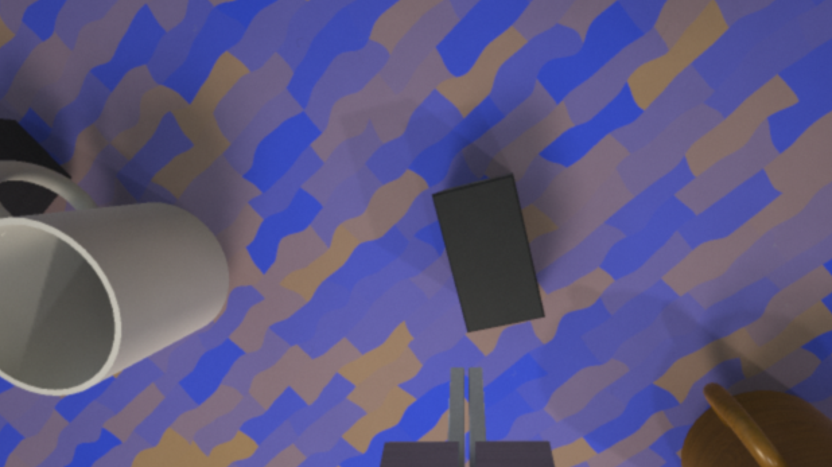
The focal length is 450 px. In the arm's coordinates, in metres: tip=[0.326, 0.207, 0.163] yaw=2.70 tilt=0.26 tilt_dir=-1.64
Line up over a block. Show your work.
Block: pixel (489, 253)
Going straight down, the gripper lands at: (487, 271)
Offset right in the image ≈ 0.001 m
Offset up in the image ≈ 0.009 m
Image right, in the arm's axes = (cos(yaw), sin(yaw)) = (cos(2.70), sin(2.70)) = (-0.904, 0.427)
Image up, in the arm's axes = (-sin(yaw), cos(yaw)) = (-0.427, -0.904)
Move = offset right * image right + offset up * image up = 0.001 * (-0.904, 0.427) + 0.009 * (-0.427, -0.904) = (-0.005, -0.008) m
New position = tip + move = (0.326, 0.207) + (-0.005, -0.008) = (0.321, 0.199) m
Length of the move = sqrt((-0.005)^2 + (-0.008)^2) = 0.009 m
Lined up to begin with (within 0.02 m)? 0.009 < 0.02, so yes
